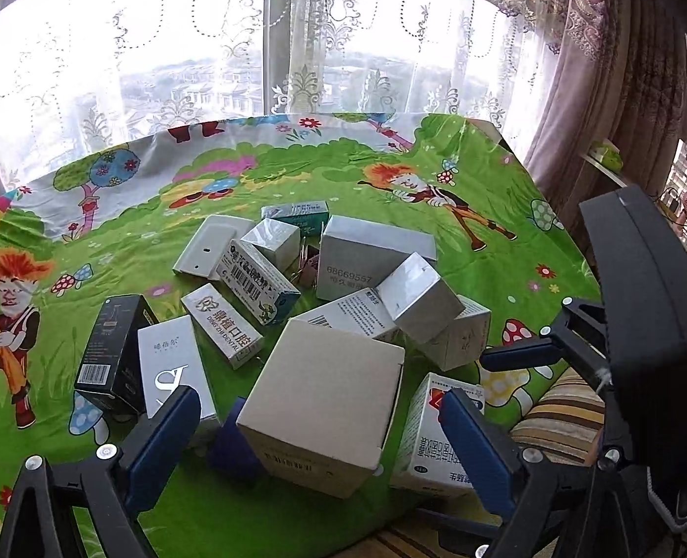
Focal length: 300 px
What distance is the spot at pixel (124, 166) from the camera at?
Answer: 41.1 centimeters
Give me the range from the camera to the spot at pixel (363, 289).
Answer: 22.1 centimeters
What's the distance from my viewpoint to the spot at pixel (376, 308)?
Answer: 20.9 centimeters
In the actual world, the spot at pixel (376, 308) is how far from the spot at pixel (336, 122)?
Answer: 52.7 centimeters
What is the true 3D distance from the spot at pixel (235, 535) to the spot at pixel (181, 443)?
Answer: 9.6 centimeters
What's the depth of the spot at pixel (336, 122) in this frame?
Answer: 59.4 centimeters
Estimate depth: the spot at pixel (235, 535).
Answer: 11.9 centimeters
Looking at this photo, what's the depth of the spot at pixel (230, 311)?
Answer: 22.2 centimeters
